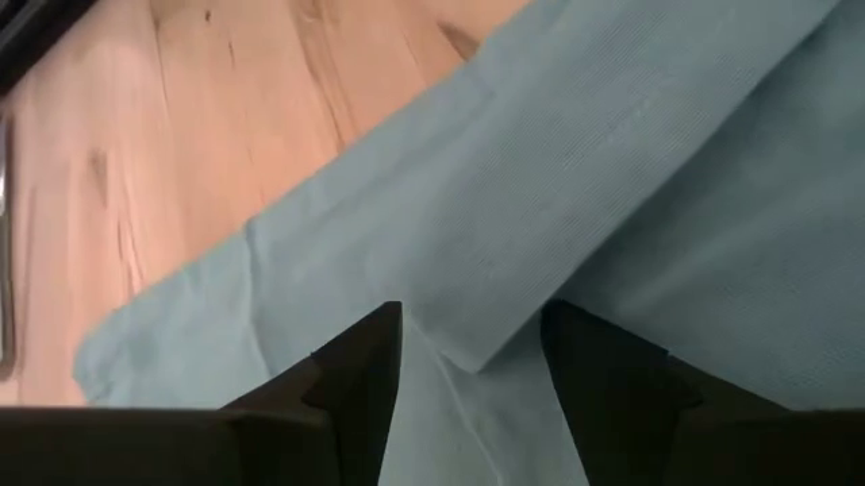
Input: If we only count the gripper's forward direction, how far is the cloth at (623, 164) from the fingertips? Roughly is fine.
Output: ~0.01 m
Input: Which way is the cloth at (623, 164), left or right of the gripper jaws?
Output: right
